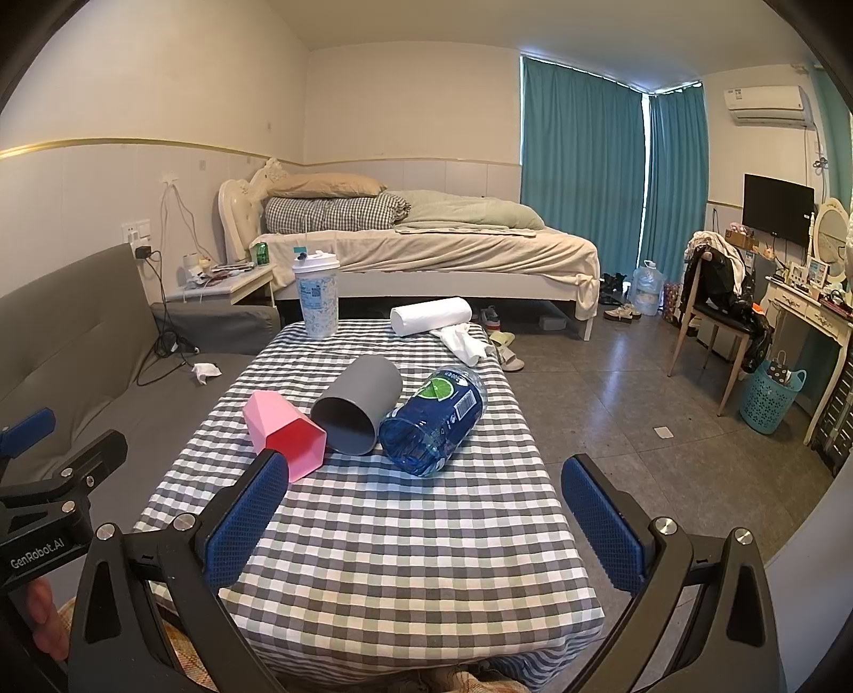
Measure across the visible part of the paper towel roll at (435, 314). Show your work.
True span ≈ 14.9 cm
Edge pixels: (390, 323), (471, 308)
Span in pixels = √((471 − 390)² + (323 − 308)²) = 82 px
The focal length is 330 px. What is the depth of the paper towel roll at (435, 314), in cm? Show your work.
Distance = focal length × true span ÷ span in pixels = 330 × 14.9 ÷ 82 = 60.0 cm
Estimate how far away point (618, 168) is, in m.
2.67
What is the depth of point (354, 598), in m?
0.18
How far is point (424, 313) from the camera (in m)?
0.57
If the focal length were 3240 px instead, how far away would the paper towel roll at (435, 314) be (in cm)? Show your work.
Distance = focal length × true span ÷ span in pixels = 3240 × 14.9 ÷ 82 = 588.7 cm
